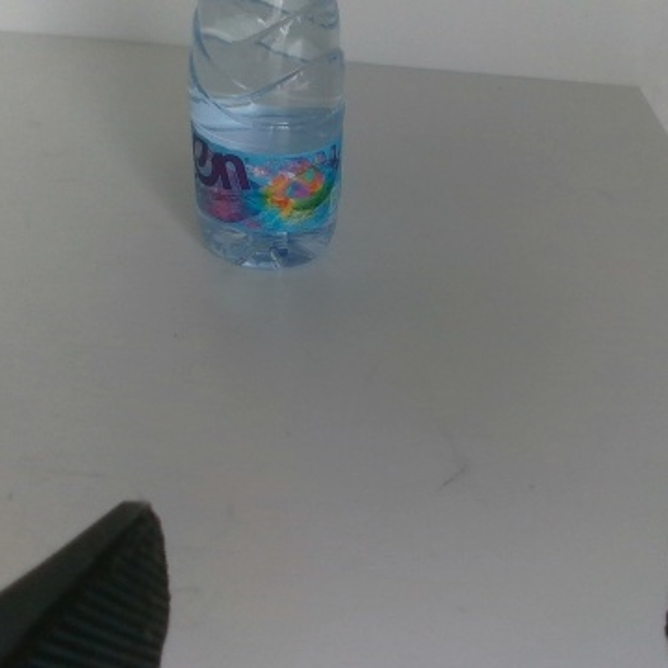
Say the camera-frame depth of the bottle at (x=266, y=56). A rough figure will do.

323mm.

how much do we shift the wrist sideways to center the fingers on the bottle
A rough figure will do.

Left 51mm.

